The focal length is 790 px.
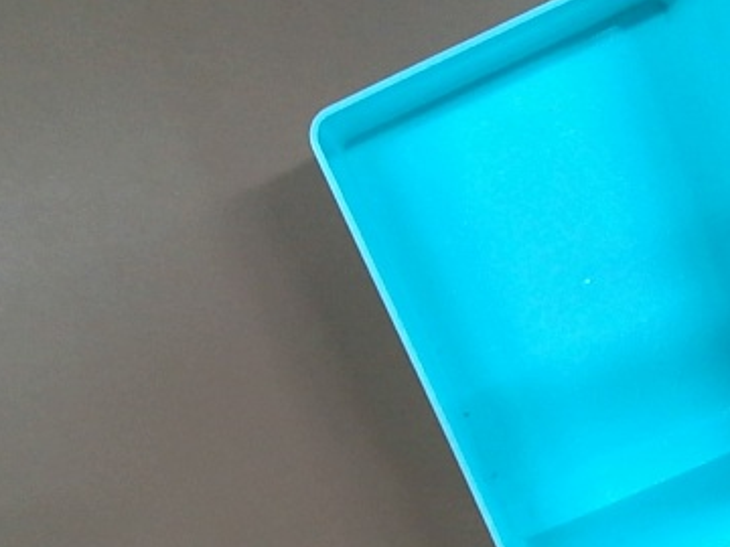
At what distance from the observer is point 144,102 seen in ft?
1.683

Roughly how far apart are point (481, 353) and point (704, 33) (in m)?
0.232

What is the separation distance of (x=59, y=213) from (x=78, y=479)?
0.593 feet

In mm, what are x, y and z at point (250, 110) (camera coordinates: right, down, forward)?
(-72, -102, 511)

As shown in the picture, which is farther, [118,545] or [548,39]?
[118,545]

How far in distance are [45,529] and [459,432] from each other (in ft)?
0.980

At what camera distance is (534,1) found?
0.501m

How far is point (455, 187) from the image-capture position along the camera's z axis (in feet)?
1.668

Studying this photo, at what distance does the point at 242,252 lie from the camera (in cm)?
51.8

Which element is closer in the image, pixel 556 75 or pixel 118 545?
pixel 556 75

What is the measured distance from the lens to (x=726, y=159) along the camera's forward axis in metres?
0.489

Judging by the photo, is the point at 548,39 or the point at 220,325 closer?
the point at 548,39

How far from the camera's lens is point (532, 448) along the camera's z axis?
1.707 ft

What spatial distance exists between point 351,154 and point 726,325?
0.883ft

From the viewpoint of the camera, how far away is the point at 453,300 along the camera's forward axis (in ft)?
1.684

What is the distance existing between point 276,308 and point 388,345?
3.05 inches

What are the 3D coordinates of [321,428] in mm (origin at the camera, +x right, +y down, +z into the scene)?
(-30, 105, 525)

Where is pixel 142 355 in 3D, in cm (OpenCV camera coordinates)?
(-14.9, 5.6, 52.6)

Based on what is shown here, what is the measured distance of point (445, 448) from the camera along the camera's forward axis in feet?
1.718

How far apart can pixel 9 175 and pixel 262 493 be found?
0.876 feet

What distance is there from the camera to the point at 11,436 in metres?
0.532
